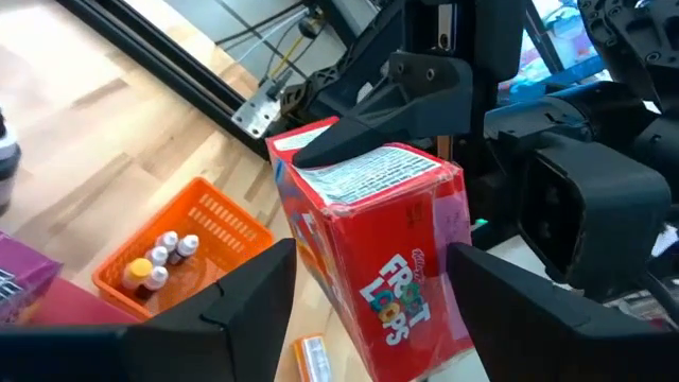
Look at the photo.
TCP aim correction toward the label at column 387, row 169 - 0.005 metres right / 0.025 metres up.
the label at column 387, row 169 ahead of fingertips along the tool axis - 0.012 metres.
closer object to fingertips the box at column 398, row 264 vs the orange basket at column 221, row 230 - The box.
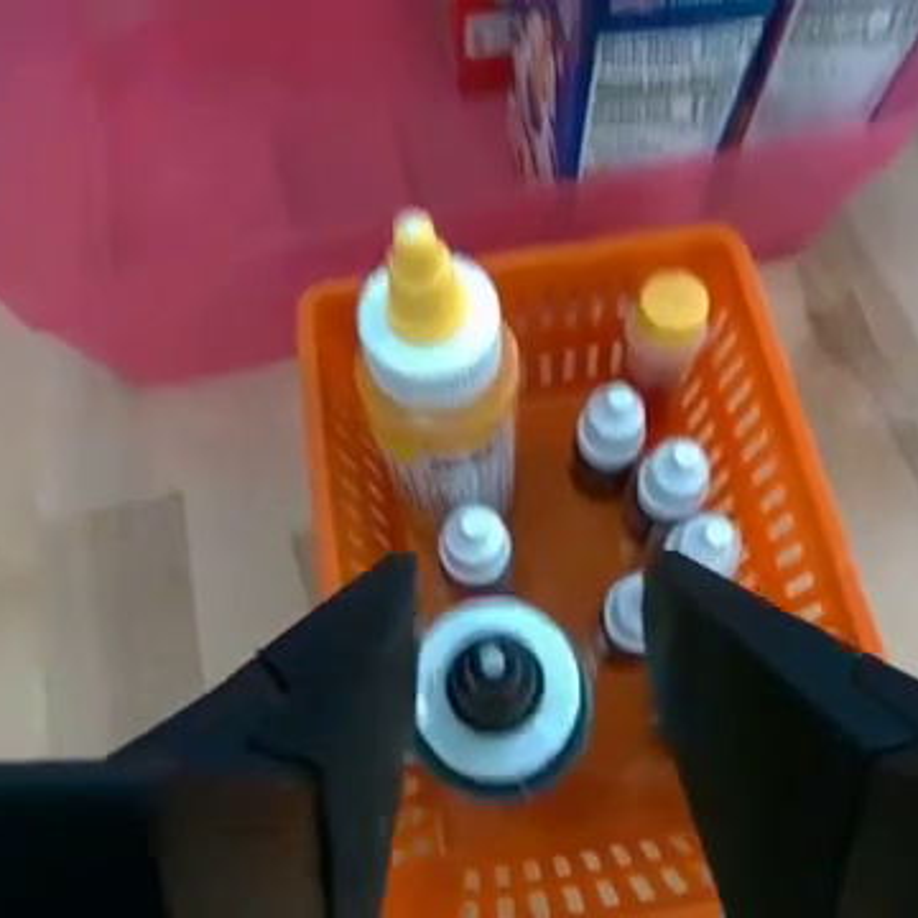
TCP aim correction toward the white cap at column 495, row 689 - 0.006 metres left / 0.045 metres down.
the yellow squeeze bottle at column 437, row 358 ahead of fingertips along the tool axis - 0.052 metres.
